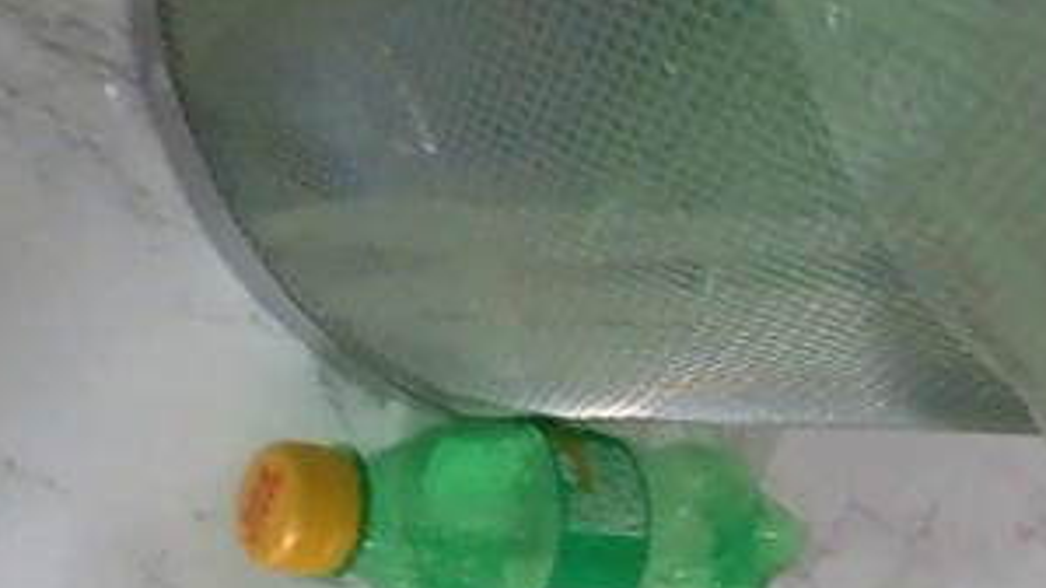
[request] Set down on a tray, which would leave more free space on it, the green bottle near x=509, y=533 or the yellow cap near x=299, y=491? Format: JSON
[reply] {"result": "the yellow cap"}
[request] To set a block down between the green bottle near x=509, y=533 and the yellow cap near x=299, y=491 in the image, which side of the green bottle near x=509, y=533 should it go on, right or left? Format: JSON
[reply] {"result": "left"}
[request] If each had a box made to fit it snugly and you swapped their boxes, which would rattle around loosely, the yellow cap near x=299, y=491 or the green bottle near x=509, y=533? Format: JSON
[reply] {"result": "the yellow cap"}
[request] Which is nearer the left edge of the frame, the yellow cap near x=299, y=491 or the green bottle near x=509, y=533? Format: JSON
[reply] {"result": "the yellow cap"}
